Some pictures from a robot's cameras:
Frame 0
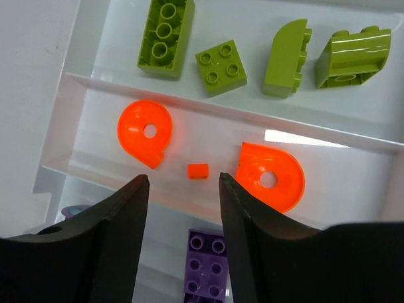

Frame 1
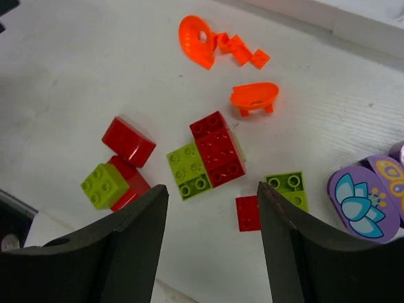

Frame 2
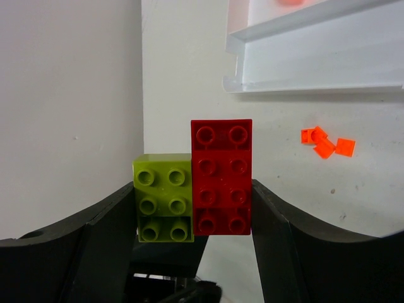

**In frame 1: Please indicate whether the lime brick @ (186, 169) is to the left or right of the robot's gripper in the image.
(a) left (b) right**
a

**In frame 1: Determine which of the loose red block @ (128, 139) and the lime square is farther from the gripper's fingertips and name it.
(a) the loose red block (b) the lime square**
a

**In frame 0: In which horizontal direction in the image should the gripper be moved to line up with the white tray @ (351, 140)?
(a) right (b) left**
a

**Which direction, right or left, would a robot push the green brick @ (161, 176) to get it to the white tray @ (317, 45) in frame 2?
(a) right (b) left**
a

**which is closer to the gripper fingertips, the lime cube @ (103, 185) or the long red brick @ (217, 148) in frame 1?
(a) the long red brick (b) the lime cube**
a

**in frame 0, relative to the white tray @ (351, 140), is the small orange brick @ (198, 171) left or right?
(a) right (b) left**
b

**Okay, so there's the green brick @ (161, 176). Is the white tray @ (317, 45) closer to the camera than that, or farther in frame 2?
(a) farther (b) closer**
a

